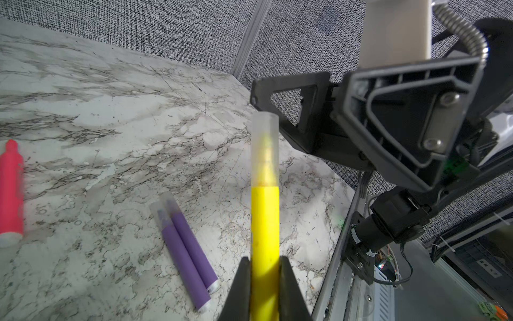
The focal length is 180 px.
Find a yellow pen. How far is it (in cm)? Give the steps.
Location: (264, 133)
Endpoints: (251, 216), (279, 216)
Size in pixels = 279 - 251 = 28 px
Physical size ≈ 1.3 cm
Depth = focal length * physical size / size in pixels = 180 * 1.3 / 28 = 8.4 cm
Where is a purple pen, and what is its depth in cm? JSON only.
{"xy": [191, 279], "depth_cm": 19.0}
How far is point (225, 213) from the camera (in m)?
0.286
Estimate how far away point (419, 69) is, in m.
0.073
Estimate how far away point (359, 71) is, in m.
0.065
